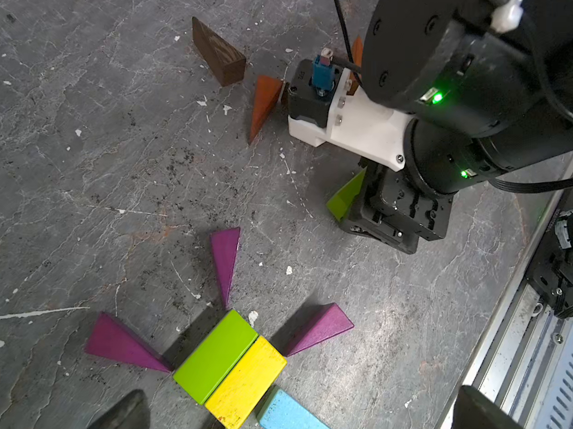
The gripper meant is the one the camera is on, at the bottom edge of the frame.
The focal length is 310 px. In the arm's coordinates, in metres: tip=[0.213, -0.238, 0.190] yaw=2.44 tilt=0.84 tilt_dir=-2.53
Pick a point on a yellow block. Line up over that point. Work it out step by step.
Yellow block: pixel (246, 383)
Going straight down, the gripper lands at: (249, 375)
Error right in the image ≈ -0.003 m
Error up in the image ≈ -0.005 m
Image right, in the arm's axes = (cos(yaw), sin(yaw)) = (cos(2.44), sin(2.44)) = (-0.764, 0.645)
Image up, in the arm's axes = (-sin(yaw), cos(yaw)) = (-0.645, -0.764)
Move = error right · image right + error up · image up = -0.003 · (-0.764, 0.645) + (-0.005) · (-0.645, -0.764) = (0.006, 0.002) m
Goal = tip + move = (0.213, -0.238) + (0.006, 0.002) = (0.219, -0.236) m
Length of the move = √(0.006² + 0.002²) = 0.006 m
Lined up before the move (within 0.02 m)? 0.006 < 0.02, so yes
